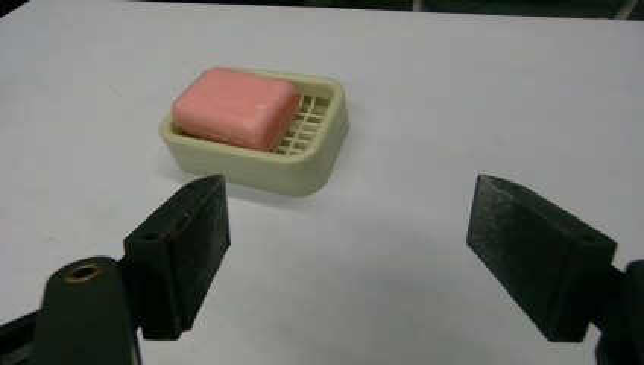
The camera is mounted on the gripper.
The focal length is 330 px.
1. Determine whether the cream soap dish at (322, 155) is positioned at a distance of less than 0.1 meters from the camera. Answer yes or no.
No
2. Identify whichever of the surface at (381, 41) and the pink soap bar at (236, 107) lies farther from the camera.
surface at (381, 41)
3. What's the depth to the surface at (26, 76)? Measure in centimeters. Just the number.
36.4
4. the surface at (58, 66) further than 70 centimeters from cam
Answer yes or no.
No
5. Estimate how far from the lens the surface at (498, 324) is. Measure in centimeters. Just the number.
16.1
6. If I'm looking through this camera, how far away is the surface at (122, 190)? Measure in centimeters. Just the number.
24.4
